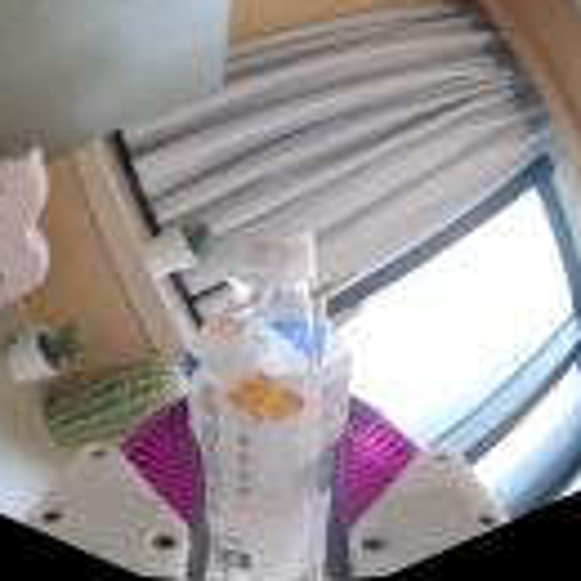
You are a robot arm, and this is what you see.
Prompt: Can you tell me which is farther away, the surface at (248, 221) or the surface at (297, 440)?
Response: The surface at (248, 221).

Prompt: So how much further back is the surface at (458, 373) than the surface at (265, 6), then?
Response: 1.9 feet.

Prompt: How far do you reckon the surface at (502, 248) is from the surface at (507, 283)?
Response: 0.5 feet.

